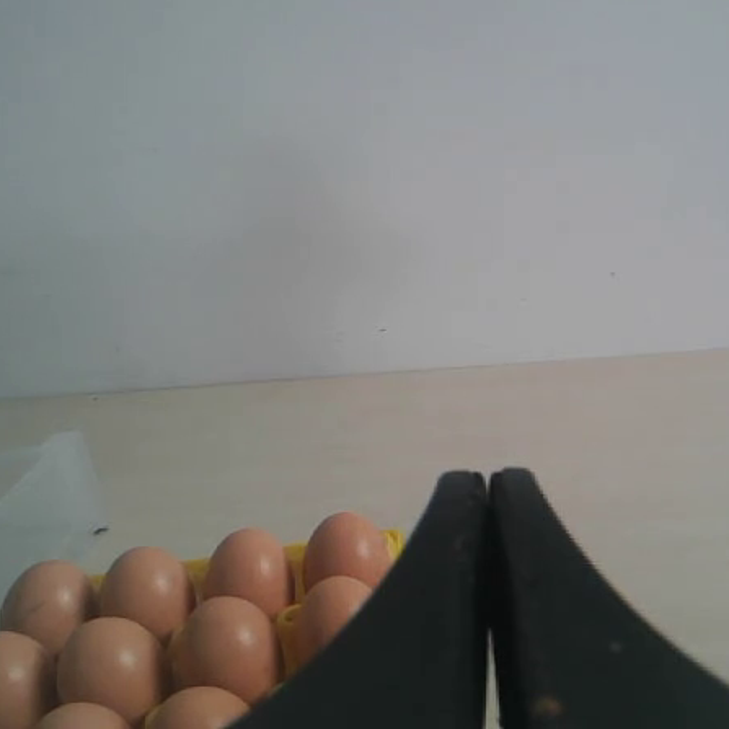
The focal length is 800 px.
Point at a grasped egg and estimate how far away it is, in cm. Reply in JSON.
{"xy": [110, 662], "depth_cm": 32.6}
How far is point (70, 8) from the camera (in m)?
0.608
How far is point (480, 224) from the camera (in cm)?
67.3
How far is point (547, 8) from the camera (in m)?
0.604
